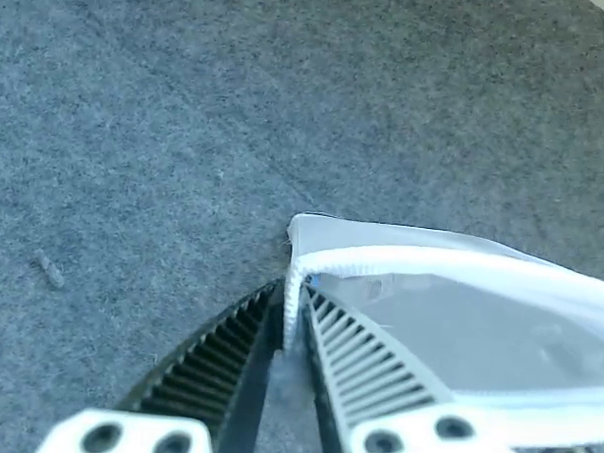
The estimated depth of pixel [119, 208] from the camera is 306mm.
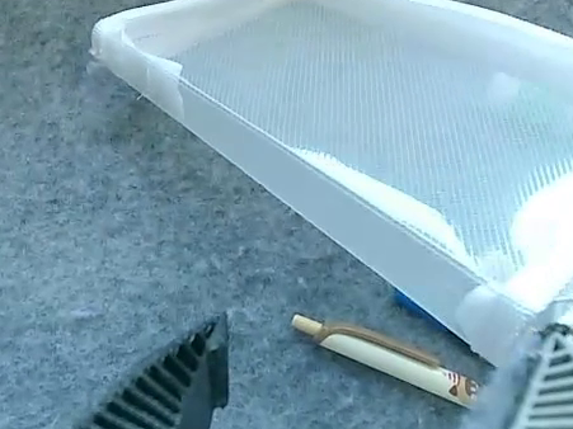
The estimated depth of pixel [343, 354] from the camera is 239mm.
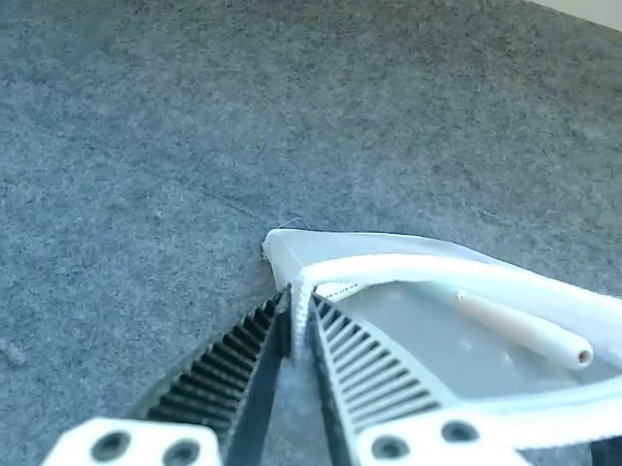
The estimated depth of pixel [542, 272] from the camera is 320mm.
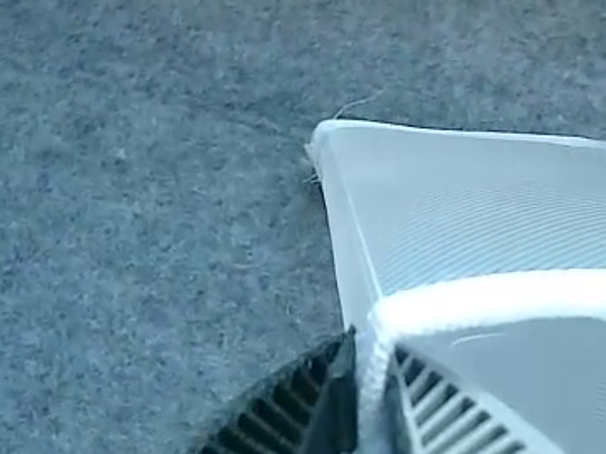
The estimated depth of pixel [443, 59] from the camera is 325mm.
